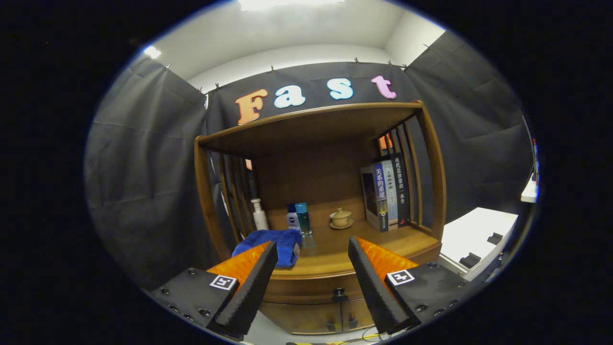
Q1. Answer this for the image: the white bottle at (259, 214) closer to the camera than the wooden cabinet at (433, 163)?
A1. no

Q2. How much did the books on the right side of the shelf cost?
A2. I can't tell what the books cost from a photo.

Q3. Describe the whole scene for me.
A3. A wide fisheye view shows a wooden cabinet with an open shelf, set against dark grey fabric hung on the walls. Colourful letters are fixed to the fabric above it, and bottles, a blue cloth, a small lidded cup and some books sit on the shelf. Two gripper fingers with orange parts and black-and-white markers reach in from the bottom.

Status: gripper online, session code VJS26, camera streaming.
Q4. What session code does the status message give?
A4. The session code is VJS26.

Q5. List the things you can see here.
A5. I can see a wooden cabinet, a blue cloth, a few bottles, a small lidded cup, books, colourful letters, dark fabric on the walls, a white surface at the right and a two-fingered gripper.

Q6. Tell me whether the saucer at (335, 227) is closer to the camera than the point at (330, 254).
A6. no

